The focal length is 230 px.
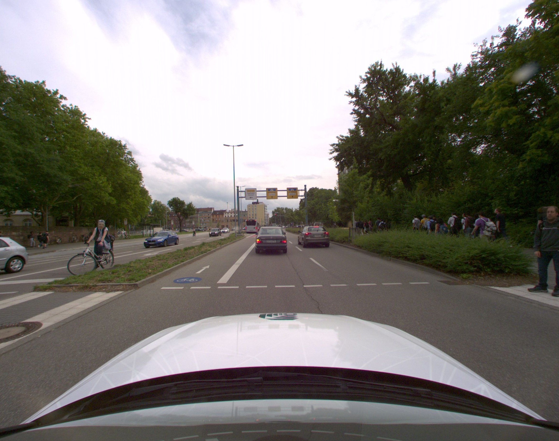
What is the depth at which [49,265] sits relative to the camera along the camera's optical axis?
1035 cm

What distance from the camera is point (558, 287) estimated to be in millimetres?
5015

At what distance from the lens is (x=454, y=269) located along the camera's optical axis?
649 centimetres

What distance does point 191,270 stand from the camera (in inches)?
303

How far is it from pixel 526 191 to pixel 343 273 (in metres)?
12.2

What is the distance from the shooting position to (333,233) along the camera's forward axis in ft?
63.3

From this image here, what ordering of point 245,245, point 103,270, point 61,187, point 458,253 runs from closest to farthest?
point 458,253
point 103,270
point 245,245
point 61,187

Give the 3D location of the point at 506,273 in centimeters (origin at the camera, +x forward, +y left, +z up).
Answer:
(618, -593, -137)

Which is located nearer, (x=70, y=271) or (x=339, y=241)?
(x=70, y=271)

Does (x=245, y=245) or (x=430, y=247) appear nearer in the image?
(x=430, y=247)

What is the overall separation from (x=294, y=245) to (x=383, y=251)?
762cm

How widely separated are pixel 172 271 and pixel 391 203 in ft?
68.4

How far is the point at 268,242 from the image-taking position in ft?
36.7

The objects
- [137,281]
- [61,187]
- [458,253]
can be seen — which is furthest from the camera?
[61,187]

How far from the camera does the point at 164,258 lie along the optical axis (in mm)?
10153

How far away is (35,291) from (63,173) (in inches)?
950

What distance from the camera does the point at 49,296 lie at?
16.0 ft

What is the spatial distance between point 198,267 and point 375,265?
633 cm

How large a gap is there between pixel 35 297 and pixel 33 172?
22239 mm

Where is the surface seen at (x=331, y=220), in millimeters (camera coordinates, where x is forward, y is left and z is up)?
(67443, -14801, -178)

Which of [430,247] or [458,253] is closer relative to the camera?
[458,253]

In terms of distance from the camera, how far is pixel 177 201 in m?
69.8

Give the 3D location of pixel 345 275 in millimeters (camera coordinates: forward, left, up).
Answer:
(6839, -1931, -1592)
